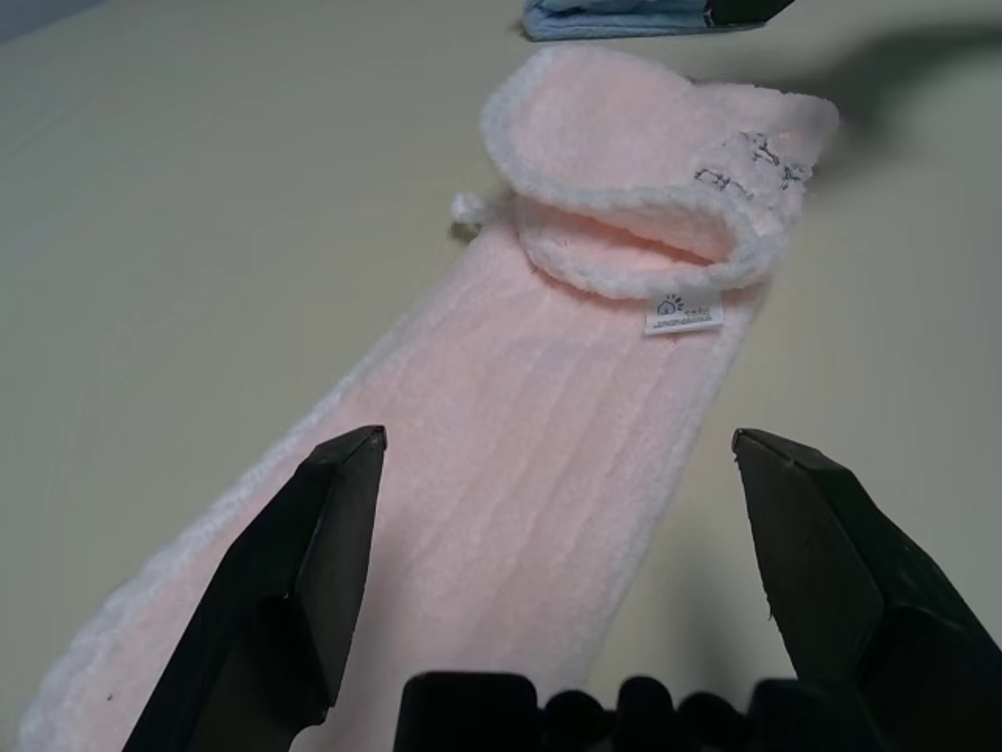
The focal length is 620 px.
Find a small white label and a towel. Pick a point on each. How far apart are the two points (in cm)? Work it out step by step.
Small white label: at (691, 312), depth ≈ 22.4 cm
Towel: at (540, 422), depth ≈ 20.7 cm
Difference across the image ≈ 6.8 cm
Depth difference = 22.4 - 20.7 = 1.7 cm
Distance = √(difference across the image² + depth difference²) = √(6.8² + 1.7²) = 7.0 cm
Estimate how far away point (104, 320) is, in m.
0.30
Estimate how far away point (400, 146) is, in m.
0.37
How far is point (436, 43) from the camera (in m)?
0.49
